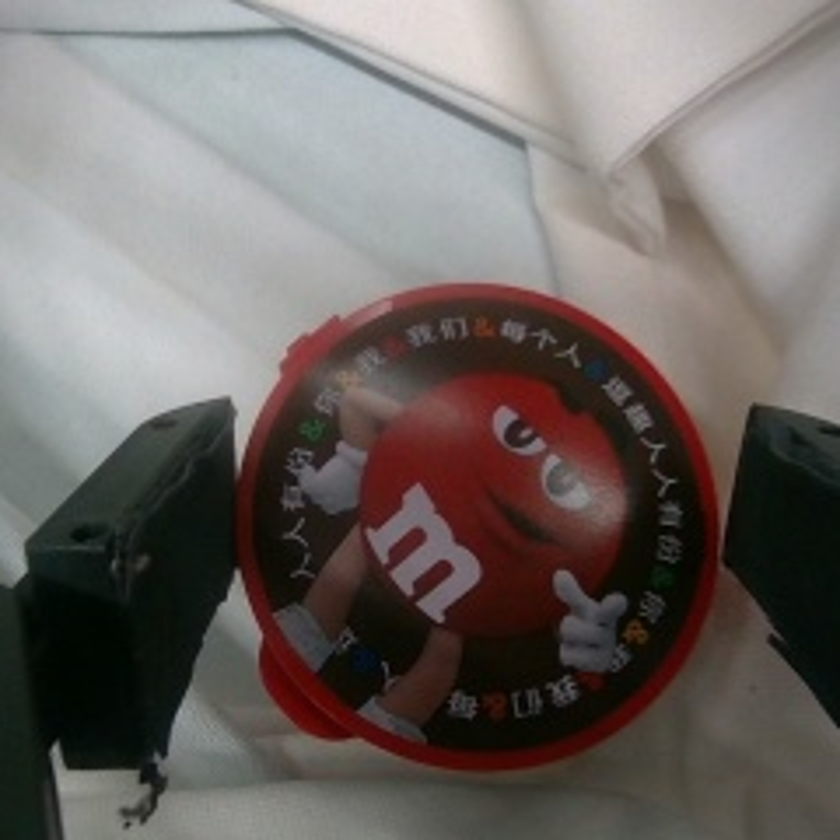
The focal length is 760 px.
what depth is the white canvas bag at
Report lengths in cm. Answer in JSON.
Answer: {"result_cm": 18.0}
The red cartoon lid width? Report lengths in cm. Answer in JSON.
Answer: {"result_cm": 5.2}
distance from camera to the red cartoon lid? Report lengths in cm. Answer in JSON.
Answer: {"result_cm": 9.6}
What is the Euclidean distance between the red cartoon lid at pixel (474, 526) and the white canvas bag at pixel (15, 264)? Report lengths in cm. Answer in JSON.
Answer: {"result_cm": 14.1}
